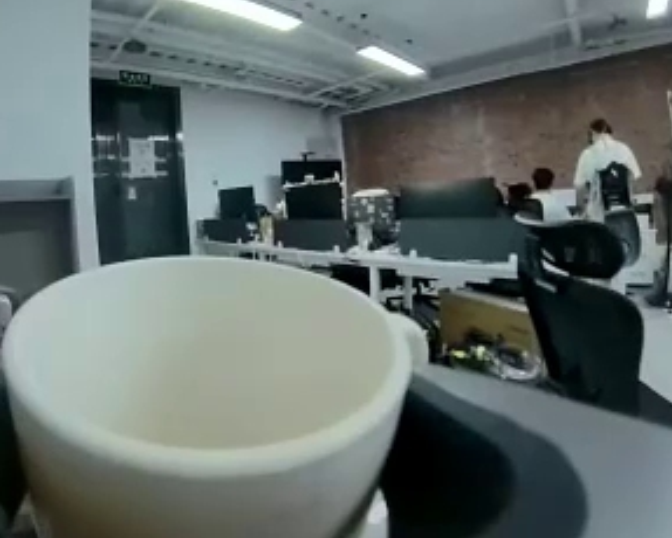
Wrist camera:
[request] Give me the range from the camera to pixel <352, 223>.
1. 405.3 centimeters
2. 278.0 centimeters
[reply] 2
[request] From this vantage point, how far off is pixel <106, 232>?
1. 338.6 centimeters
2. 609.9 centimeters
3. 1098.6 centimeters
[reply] 1
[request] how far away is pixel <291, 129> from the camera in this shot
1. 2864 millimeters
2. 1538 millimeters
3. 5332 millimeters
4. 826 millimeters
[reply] 3
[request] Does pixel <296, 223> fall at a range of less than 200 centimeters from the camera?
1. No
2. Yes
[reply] 1
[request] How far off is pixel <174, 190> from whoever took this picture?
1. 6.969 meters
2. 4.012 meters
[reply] 2
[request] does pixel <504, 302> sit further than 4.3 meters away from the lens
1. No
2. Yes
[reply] 1
